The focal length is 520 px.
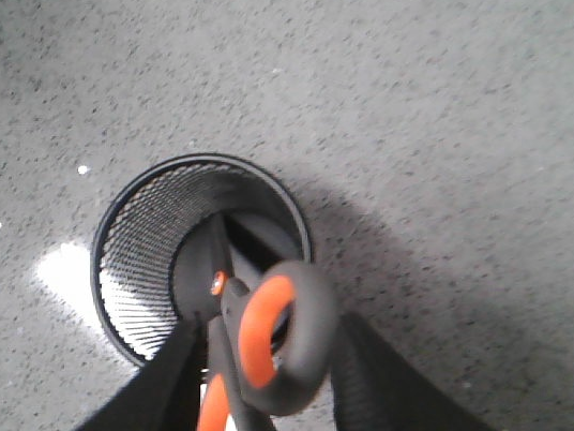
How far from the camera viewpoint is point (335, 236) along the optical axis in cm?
29.8

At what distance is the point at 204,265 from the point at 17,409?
13.1 cm

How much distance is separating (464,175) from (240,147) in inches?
5.08

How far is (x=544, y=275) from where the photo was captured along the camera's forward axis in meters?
0.29

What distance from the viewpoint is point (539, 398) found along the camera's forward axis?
27.4cm

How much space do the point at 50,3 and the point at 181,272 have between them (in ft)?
0.66

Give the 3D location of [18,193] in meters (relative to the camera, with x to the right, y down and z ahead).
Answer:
(-0.163, -0.013, 0.316)

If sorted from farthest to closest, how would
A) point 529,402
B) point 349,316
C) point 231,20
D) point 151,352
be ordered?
point 231,20 → point 529,402 → point 151,352 → point 349,316

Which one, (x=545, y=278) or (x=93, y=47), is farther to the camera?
(x=93, y=47)

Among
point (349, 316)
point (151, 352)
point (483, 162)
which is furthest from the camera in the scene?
point (483, 162)

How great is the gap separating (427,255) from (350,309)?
5.2 cm

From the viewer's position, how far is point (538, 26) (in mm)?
313

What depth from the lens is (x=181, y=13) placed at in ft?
1.09

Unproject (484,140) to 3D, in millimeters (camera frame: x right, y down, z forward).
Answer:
(112, -42, 303)

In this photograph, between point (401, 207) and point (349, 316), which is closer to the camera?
point (349, 316)

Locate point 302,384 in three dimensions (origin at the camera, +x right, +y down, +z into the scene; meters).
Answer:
(0.003, 0.035, 0.108)

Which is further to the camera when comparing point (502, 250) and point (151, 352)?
point (502, 250)

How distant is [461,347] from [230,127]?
179 millimetres

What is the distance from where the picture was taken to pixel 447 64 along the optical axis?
0.31 metres

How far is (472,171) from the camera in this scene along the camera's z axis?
0.30m

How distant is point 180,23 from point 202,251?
0.483ft

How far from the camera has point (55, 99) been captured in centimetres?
32.6

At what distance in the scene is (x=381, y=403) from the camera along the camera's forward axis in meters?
0.08
